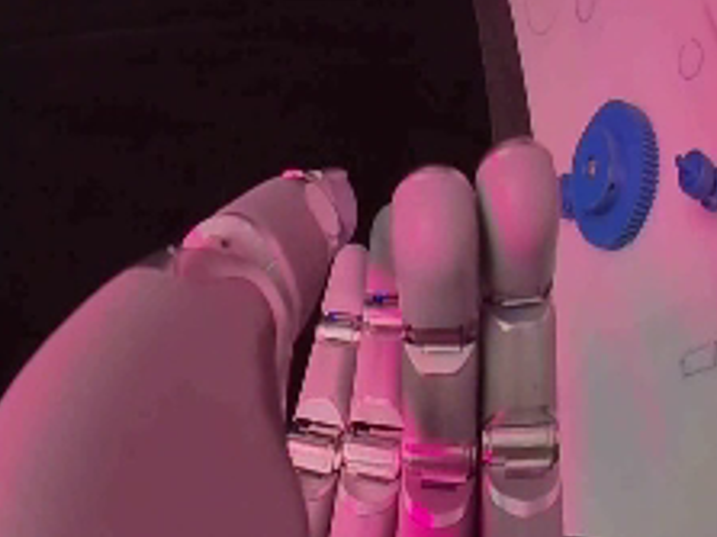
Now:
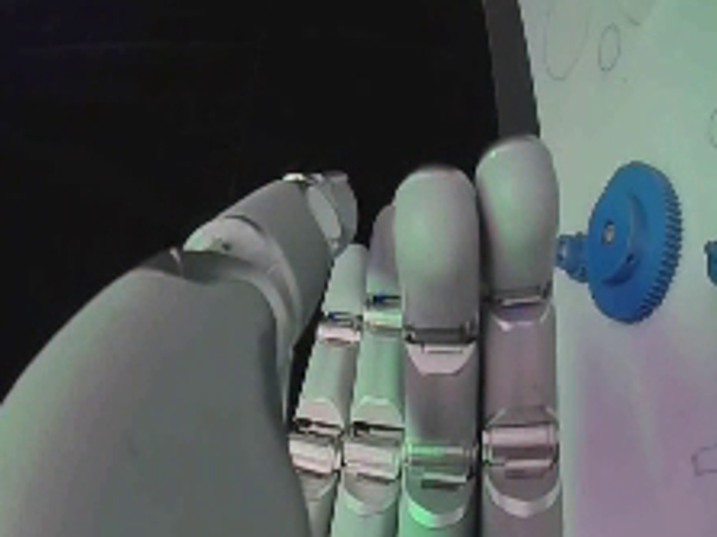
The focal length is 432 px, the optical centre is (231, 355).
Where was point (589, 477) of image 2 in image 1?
[582, 399]
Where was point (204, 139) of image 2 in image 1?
[198, 120]
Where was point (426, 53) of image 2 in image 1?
[412, 24]
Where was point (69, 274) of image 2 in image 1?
[70, 261]
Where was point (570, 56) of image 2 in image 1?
[549, 12]
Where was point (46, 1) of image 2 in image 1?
out of view
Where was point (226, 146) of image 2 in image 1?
[221, 125]
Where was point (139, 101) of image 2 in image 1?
[133, 87]
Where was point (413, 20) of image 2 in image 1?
out of view
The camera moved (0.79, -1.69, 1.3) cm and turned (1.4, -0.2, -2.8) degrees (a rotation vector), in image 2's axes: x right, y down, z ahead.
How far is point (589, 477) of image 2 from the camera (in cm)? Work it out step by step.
In image 1: (582, 399)
Lens distortion: too large to triangulate
Estimated depth ≈ 17.2 cm
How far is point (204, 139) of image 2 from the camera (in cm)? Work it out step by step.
In image 1: (198, 120)
Lens distortion: too large to triangulate
Estimated depth ≈ 69.7 cm
